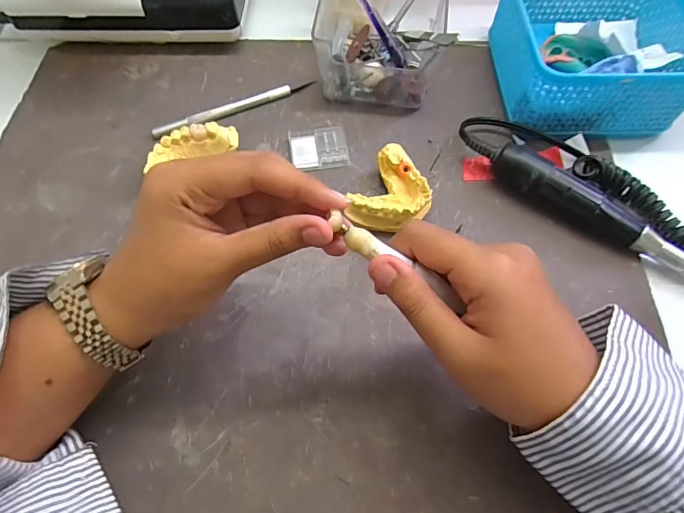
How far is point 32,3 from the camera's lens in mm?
350

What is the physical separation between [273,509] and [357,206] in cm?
18.8

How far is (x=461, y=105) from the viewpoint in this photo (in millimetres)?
364

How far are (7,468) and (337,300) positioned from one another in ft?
0.622

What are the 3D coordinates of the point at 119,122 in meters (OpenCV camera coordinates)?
(-0.182, -0.109, 0.361)

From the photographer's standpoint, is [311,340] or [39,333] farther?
[311,340]

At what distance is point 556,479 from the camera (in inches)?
7.69

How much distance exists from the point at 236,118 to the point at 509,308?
268 mm

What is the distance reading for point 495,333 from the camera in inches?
7.18

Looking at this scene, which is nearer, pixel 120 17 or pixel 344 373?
pixel 344 373

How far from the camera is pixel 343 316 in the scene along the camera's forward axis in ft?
0.944

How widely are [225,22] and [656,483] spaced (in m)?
0.407

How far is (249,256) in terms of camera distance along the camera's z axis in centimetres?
19.9

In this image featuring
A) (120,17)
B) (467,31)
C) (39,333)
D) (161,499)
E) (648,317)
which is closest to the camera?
(39,333)

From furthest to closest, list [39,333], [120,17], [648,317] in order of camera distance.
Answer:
1. [120,17]
2. [648,317]
3. [39,333]

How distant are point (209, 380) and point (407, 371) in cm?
12.2

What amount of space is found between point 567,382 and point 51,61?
46.2 centimetres

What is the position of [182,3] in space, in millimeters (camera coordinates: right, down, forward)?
(-127, -201, 352)

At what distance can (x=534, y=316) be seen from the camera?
18.4 centimetres

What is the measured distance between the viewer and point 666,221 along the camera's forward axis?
306 millimetres

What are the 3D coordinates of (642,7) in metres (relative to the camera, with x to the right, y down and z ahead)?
(0.251, -0.208, 0.369)

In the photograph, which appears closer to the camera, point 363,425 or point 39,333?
point 39,333

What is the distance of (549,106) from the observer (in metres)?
0.318
